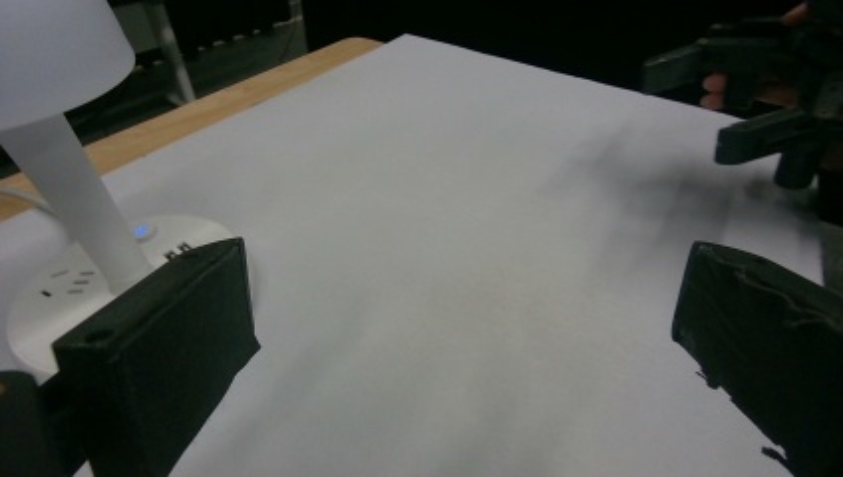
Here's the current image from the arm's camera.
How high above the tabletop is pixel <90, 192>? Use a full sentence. Pixel <90, 192> is 92 mm above the tabletop.
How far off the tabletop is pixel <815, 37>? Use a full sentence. Relative to the tabletop, the height of pixel <815, 37> is 128 mm.
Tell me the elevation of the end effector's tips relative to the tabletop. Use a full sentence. To bring its tips level with the tabletop, the hand must descend 128 mm.
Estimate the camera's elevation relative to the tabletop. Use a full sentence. The lens's height over the tabletop is 211 mm.
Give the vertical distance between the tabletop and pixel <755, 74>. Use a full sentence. Pixel <755, 74> is 99 mm above the tabletop.
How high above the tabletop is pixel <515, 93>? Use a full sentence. Relative to the tabletop, the height of pixel <515, 93> is 0 mm.
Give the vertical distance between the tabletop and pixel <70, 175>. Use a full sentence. Measured up from the tabletop, pixel <70, 175> is at 103 mm.
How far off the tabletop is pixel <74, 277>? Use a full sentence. Relative to the tabletop, the height of pixel <74, 277> is 31 mm.
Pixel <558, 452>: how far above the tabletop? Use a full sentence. Relative to the tabletop, the height of pixel <558, 452> is 0 mm.
